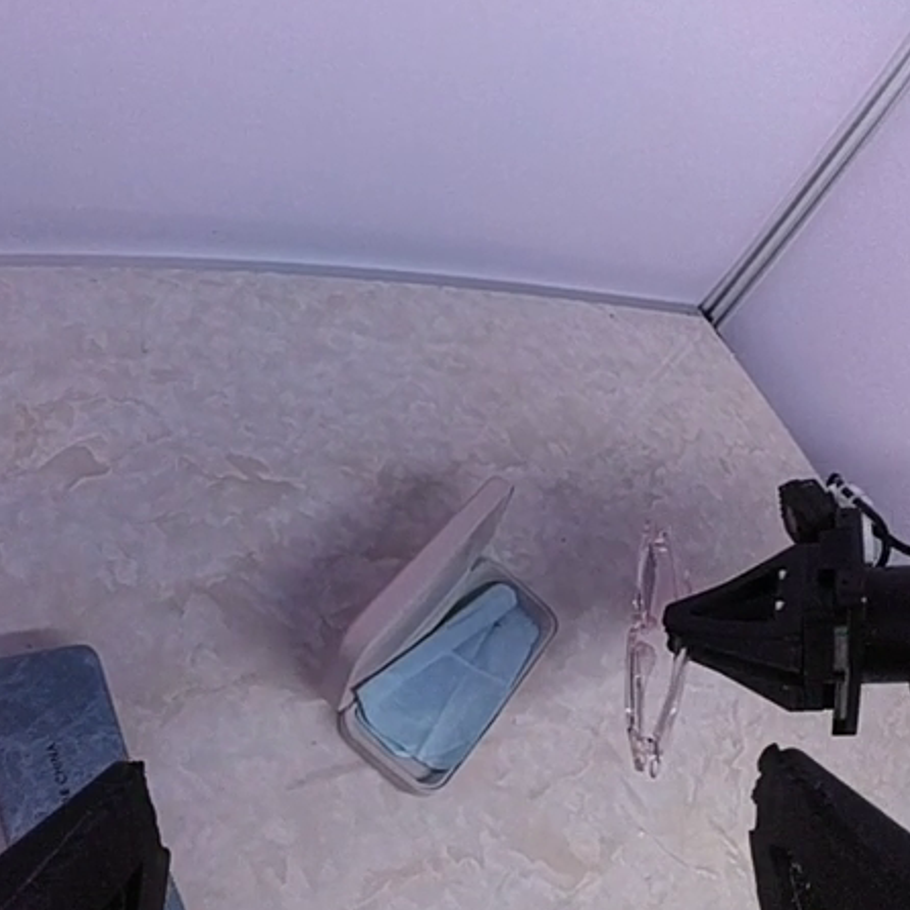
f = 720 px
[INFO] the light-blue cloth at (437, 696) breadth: 0.063 metres.
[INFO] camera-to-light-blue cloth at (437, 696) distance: 0.399 metres.
